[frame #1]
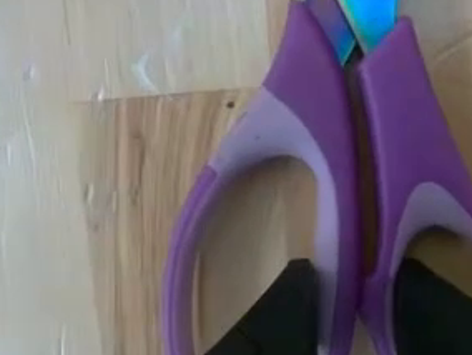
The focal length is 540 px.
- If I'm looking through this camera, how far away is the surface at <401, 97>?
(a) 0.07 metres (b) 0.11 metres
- a
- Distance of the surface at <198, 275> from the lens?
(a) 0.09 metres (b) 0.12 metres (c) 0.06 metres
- a
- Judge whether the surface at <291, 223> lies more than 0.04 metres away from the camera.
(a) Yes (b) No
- a
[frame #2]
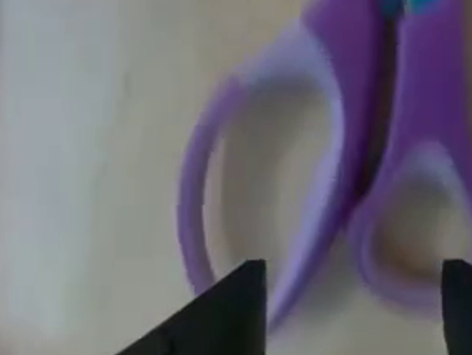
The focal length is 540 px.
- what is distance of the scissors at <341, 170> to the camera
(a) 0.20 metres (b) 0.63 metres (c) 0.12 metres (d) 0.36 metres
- c
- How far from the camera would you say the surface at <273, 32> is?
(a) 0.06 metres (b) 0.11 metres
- b
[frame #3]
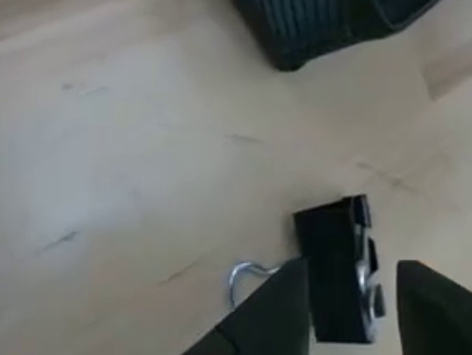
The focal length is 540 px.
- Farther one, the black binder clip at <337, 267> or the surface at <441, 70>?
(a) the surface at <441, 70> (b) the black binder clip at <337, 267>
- a
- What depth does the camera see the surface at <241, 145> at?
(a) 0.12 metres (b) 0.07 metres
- a
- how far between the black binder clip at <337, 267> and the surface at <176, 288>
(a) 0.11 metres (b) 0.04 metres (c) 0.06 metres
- b
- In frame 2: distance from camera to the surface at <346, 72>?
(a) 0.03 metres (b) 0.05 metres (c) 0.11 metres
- c
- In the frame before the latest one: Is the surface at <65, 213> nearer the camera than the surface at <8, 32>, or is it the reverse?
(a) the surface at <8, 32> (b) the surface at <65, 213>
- a
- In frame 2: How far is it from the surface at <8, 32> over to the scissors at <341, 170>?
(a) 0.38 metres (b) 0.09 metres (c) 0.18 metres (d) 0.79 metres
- b
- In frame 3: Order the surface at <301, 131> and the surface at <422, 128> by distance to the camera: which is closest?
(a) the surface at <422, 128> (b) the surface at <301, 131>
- b
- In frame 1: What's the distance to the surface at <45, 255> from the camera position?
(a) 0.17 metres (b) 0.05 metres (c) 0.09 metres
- c
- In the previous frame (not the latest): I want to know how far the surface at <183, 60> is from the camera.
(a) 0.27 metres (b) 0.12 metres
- b
